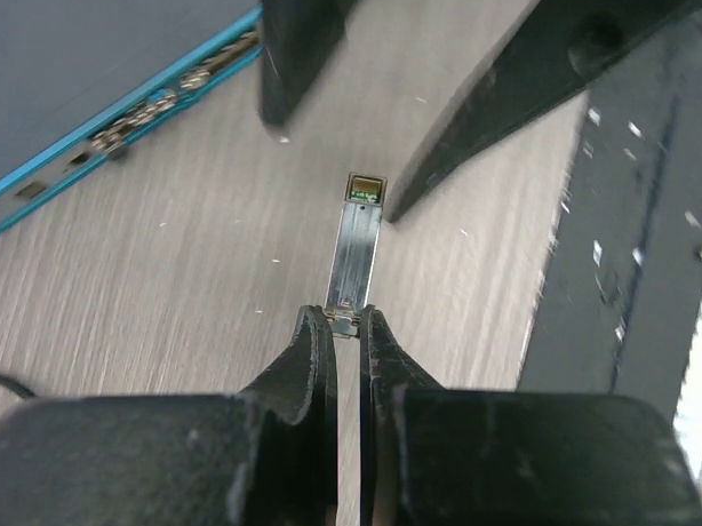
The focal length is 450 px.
What's the camera's distance to pixel (488, 367), in cm?
=> 29.0
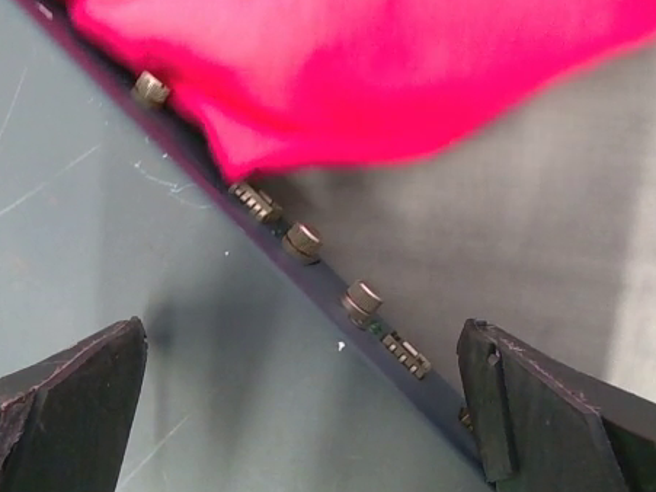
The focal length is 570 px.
What's the camera's distance to pixel (648, 460), in cm?
=> 6.8
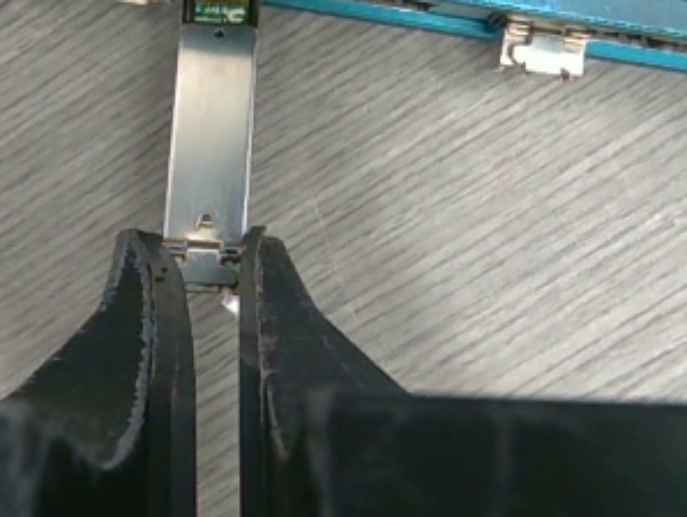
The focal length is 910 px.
What's the camera's distance to pixel (58, 171), in cm?
=> 16.5
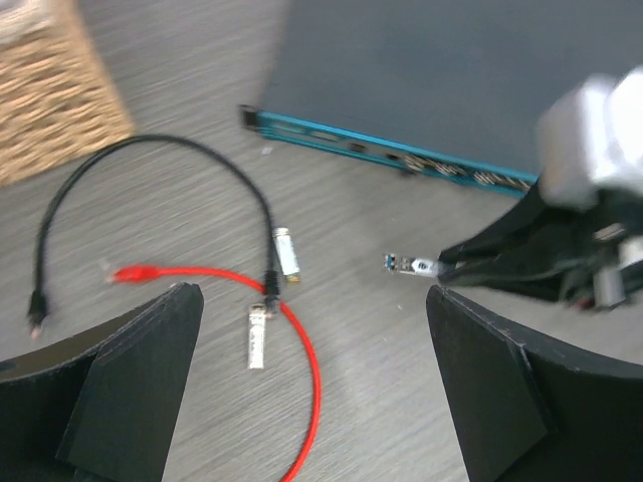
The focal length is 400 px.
What's the camera's distance to pixel (580, 276), in cm?
=> 19.1
